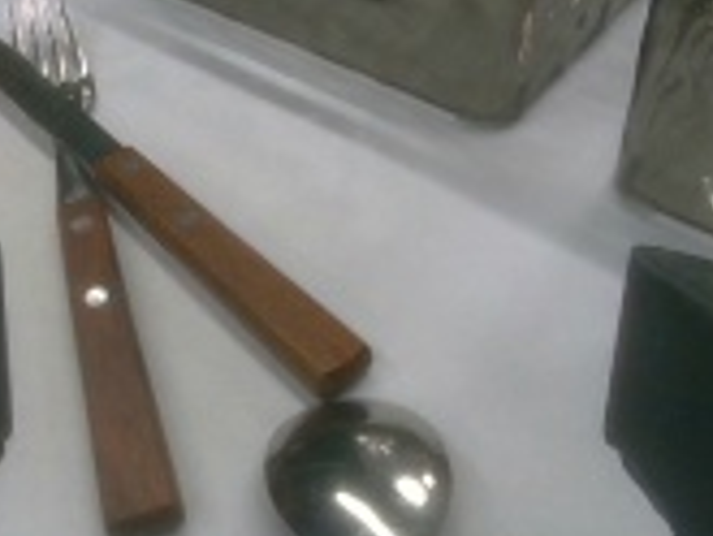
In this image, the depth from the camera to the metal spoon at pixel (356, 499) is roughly 0.186 m.
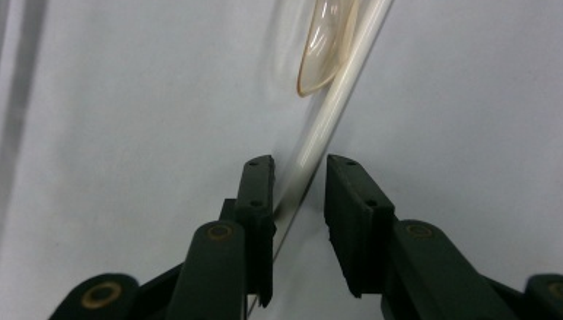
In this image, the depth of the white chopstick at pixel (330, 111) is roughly 0.108 m.
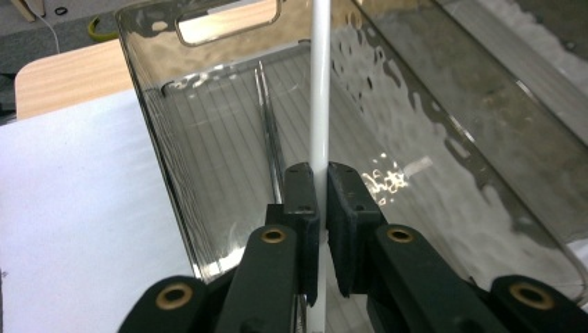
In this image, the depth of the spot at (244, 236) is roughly 0.207 m.
